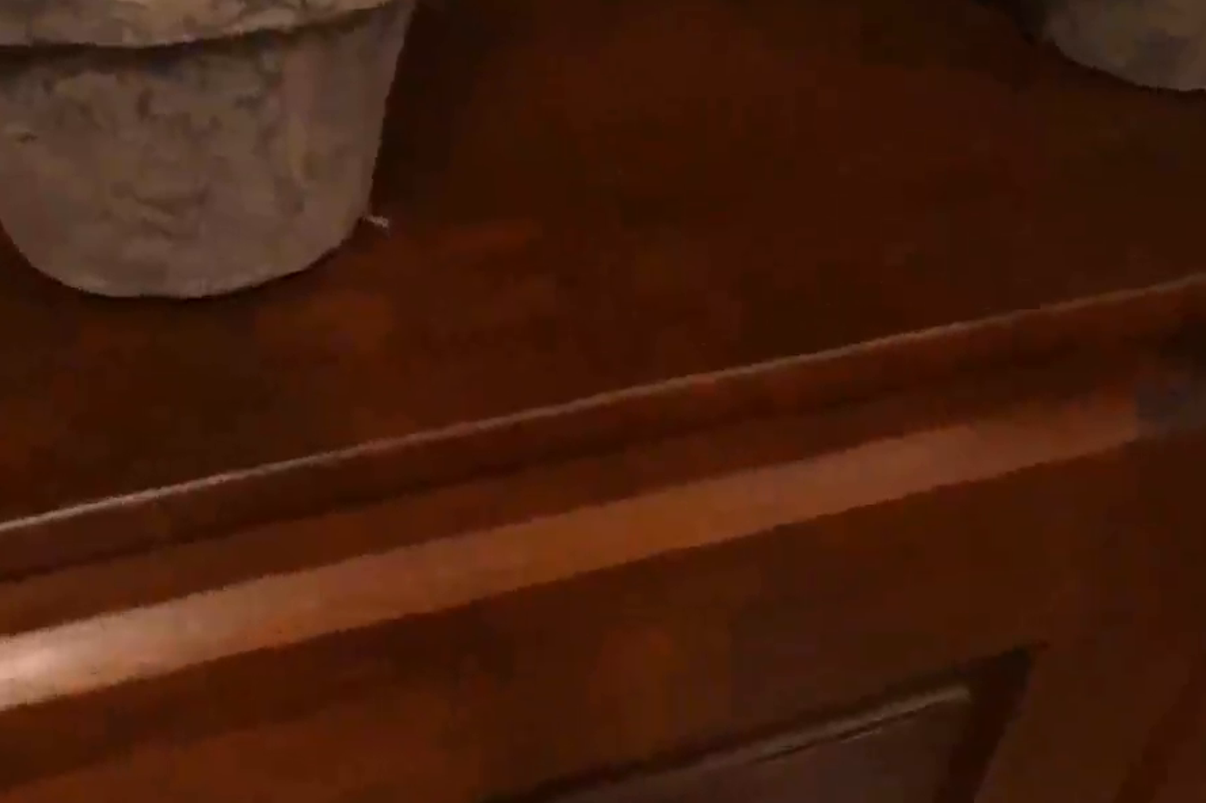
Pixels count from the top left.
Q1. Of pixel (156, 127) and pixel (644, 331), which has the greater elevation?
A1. pixel (156, 127)

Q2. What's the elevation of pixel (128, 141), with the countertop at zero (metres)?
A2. 0.034

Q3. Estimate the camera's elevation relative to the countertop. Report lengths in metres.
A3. 0.127

